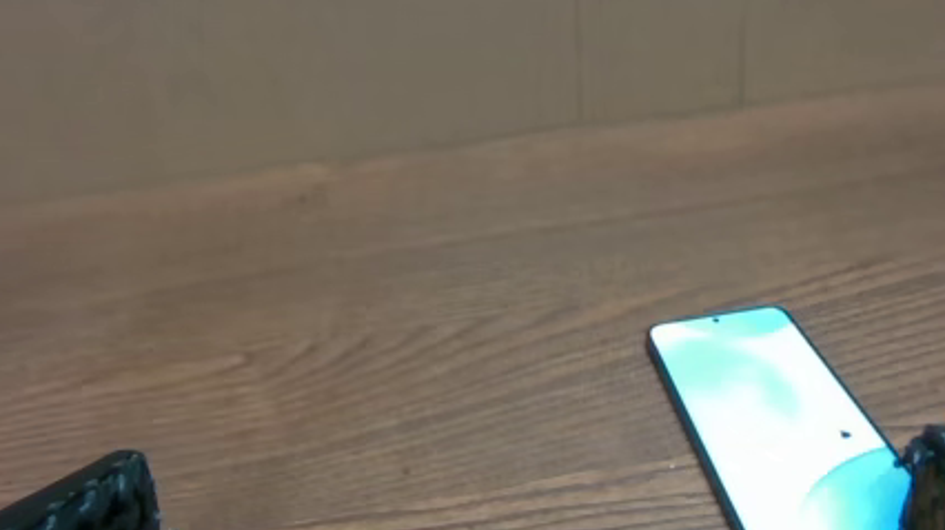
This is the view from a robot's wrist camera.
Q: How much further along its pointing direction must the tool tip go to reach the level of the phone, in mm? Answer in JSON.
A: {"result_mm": 138}
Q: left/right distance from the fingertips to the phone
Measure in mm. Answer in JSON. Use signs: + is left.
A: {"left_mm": -117}
